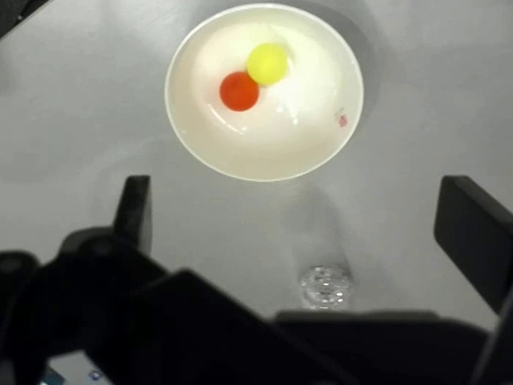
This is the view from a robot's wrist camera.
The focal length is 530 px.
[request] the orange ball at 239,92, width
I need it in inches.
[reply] Probably around 1.5 in.
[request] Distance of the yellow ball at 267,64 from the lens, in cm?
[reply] About 48.7 cm from the camera.
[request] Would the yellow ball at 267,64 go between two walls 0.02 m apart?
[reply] No.
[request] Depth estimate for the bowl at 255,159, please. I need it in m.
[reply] Approximately 0.533 m.
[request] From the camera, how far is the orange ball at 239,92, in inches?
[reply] The camera is 20.2 in from the orange ball at 239,92.
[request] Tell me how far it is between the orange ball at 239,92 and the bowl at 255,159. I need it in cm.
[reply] Looks like 7.1 cm.
